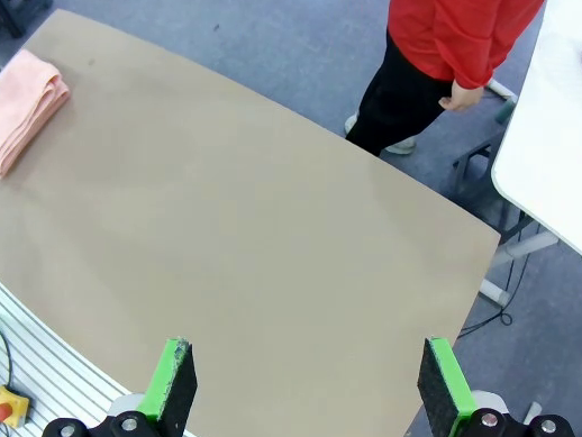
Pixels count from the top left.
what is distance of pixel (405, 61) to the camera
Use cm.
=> 86.0
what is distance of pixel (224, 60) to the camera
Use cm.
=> 184.4
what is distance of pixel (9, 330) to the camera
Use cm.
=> 77.7
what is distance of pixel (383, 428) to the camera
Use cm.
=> 62.5
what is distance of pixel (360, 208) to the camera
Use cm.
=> 72.9
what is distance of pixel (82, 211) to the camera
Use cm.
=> 71.2
